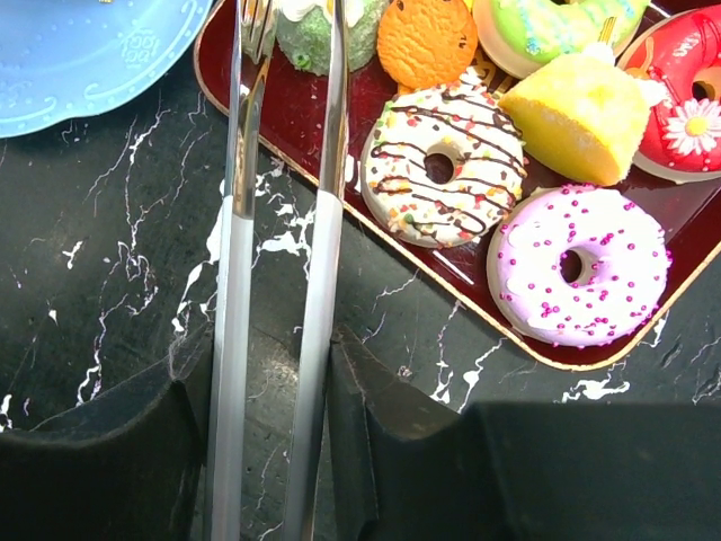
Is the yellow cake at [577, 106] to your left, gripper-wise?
no
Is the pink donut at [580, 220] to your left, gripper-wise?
no
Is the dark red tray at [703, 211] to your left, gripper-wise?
no
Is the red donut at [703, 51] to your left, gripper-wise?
no
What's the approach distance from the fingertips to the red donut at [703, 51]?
around 10.4 cm
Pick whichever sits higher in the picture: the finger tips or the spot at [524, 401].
the finger tips
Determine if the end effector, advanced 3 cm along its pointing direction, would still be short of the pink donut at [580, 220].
yes
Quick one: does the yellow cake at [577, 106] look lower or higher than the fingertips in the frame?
higher
